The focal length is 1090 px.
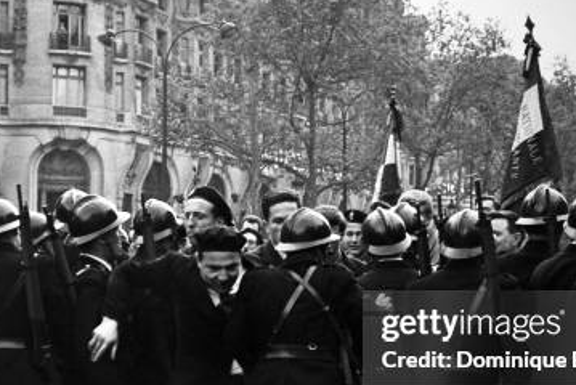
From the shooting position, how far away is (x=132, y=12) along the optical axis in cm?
5364

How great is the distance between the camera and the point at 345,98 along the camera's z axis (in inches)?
1760

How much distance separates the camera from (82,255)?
6974 mm

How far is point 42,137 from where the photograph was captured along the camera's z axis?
50.3 meters

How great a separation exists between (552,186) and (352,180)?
3144cm

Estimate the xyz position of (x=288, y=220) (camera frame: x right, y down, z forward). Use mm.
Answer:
(0, 170, 6596)

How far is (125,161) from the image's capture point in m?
52.2

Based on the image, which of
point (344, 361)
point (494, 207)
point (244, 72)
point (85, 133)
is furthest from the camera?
point (85, 133)

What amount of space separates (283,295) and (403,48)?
107ft

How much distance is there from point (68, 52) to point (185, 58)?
30.9ft

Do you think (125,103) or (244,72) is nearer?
(244,72)

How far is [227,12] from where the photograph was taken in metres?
38.4

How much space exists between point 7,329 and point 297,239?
1801mm

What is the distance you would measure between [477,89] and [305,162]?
25.4 feet

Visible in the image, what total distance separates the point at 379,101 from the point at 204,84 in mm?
6523

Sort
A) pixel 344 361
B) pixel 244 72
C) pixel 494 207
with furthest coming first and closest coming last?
pixel 244 72, pixel 494 207, pixel 344 361

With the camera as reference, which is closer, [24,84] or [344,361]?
[344,361]

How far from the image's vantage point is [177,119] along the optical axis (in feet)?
135

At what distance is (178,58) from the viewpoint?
58232mm

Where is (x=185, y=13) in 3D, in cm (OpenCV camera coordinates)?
(-556, -967, 5923)

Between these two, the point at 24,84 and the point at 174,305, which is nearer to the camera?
the point at 174,305

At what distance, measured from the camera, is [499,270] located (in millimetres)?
7110

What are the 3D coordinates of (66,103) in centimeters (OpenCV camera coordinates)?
(-1039, -418, 5117)
